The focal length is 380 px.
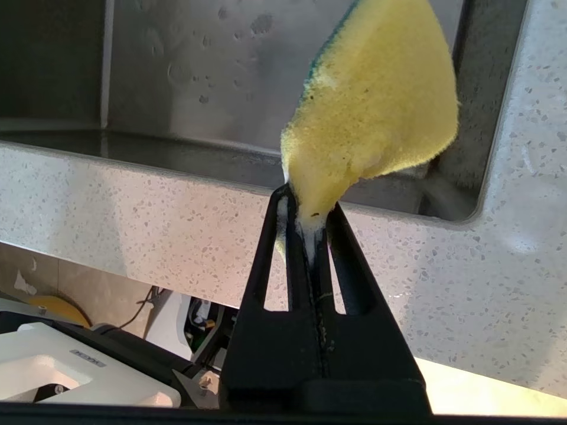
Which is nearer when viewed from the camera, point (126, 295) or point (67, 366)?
point (67, 366)

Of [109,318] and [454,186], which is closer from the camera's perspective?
[454,186]

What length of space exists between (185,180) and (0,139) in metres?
0.23

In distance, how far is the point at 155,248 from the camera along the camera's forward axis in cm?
32.8

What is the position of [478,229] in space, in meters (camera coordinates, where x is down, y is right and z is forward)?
(0.011, 0.129, 0.256)

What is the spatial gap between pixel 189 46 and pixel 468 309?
459mm

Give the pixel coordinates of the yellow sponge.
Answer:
[371, 111]

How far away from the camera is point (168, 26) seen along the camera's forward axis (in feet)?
1.69

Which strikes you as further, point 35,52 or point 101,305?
point 101,305

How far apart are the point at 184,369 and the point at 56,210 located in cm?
26.3

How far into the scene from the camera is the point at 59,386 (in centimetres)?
39.0

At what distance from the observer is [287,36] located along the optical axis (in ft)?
1.55

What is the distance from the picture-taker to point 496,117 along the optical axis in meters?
0.26

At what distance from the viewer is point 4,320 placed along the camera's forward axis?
16.13 inches

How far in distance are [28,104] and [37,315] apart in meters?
0.27

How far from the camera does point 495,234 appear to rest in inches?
10.00

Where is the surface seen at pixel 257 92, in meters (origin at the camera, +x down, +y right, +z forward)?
(-0.156, -0.035, 0.493)

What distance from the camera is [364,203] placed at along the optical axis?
29.0 cm
